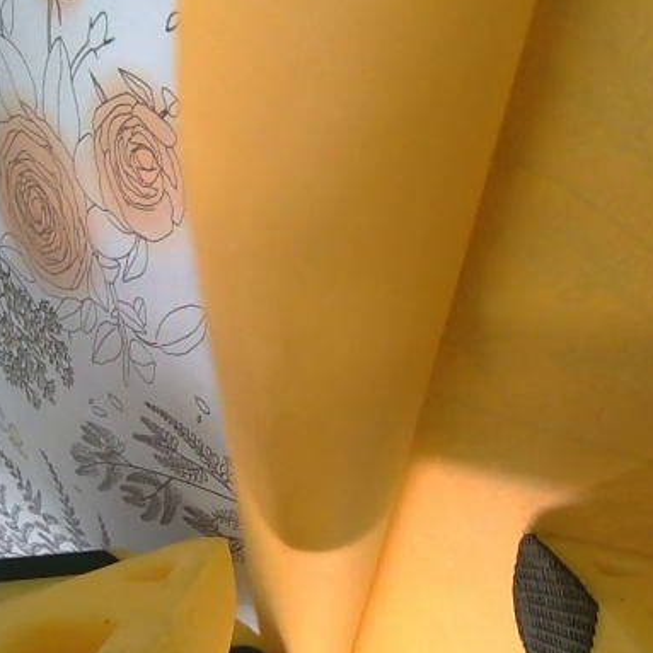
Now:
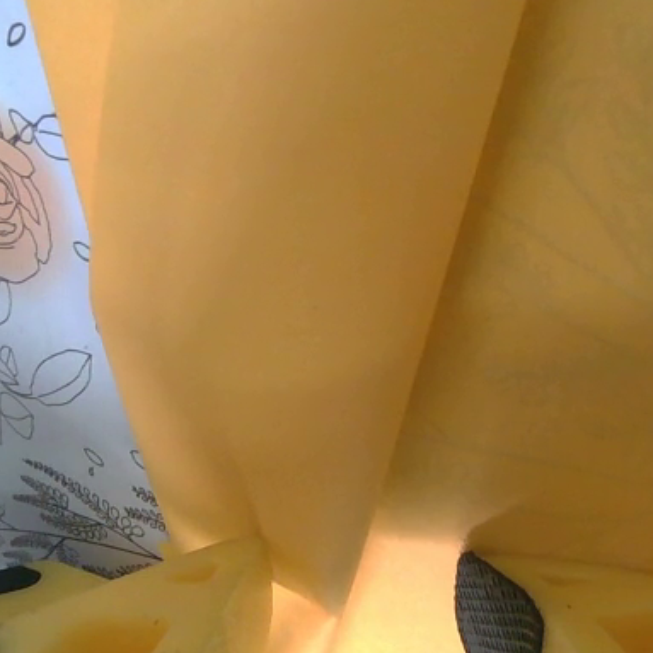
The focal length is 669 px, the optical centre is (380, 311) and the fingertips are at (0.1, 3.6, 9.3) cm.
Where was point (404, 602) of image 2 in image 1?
[465, 574]
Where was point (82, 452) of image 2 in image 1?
[193, 400]
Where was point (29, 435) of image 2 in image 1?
[151, 380]
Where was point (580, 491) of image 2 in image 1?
[649, 482]
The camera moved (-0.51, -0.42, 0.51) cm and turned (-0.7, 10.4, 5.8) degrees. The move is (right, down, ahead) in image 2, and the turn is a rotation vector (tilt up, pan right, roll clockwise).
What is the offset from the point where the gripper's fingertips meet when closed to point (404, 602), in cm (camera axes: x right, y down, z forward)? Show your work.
Match in image 1: (465, 574)
Lens distortion: small
Corrected for the turn = (465, 574) rotated by (0.7, -10.4, -5.8) degrees = (369, 558)
Shift in y = 558 - 602 = -44 px
Pixels from centre = 558 - 311 = 247 px
Depth = (focal length · move down - pixels from centre · move ahead) / shift = (669 · (-0.42) - 247 · 0.51) / (-44) = (-280.98 - 125.97) / (-44) = -406.95 / (-44) = 9.2 cm
Right of the camera = (x - centre x) · depth / focal length = (404 - 380) · 9.2 / 669 = 0.3 cm
Down from the camera = (y - centre y) · depth / focal length = (602 - 311) · 9.2 / 669 = 4.0 cm
Offset = (right, down, depth) - fingertips = (0.3, 4.0, 9.2) - (0.1, 3.6, 9.3) = (0.2, 0.4, -0.1) cm
If I closed now, would that point be between the fingertips? yes
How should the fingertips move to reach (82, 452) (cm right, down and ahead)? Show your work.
Match in image 1: (193, 400)
Lens distortion: small
Corrected for the turn = (193, 400) rotated by (0.7, -10.4, -5.8) degrees = (65, 424)
Shift in y = 424 - 452 = -28 px
Pixels from centre = 424 - 311 = 113 px
Depth = (focal length · move down - pixels from centre · move ahead) / shift = (669 · (-0.42) - 113 · 0.51) / (-28) = (-280.98 - 57.63) / (-28) = -338.61 / (-28) = 12.1 cm
Right of the camera = (x - centre x) · depth / focal length = (82 - 380) · 12.1 / 669 = -5.4 cm
Down from the camera = (y - centre y) · depth / focal length = (452 - 311) · 12.1 / 669 = 2.6 cm
Offset = (right, down, depth) - fingertips = (-5.4, 2.6, 12.1) - (0.1, 3.6, 9.3) = (-5.5, -1.0, 2.8) cm
If I closed now, would that point be between the fingertips? no
